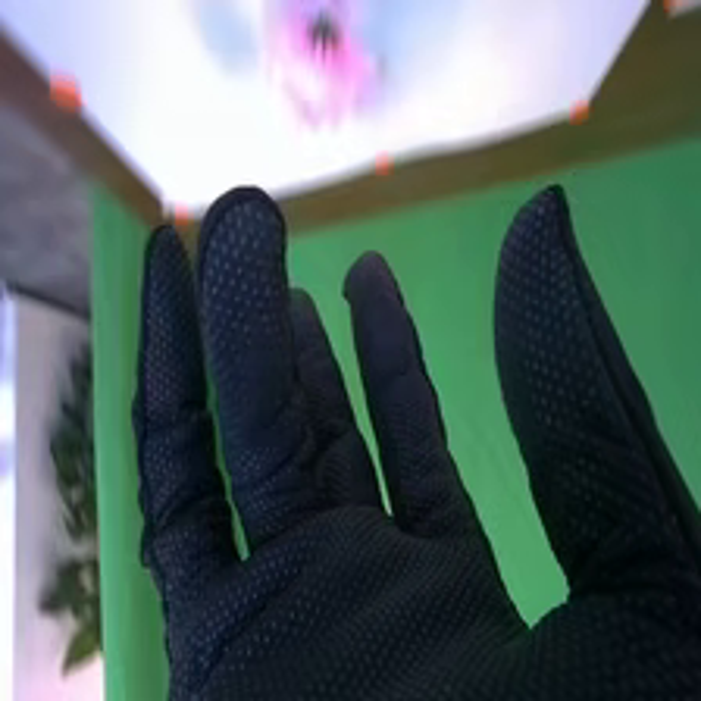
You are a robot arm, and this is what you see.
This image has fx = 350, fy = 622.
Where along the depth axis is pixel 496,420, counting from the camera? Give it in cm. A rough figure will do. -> 42 cm
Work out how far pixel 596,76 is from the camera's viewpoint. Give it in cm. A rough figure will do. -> 27 cm
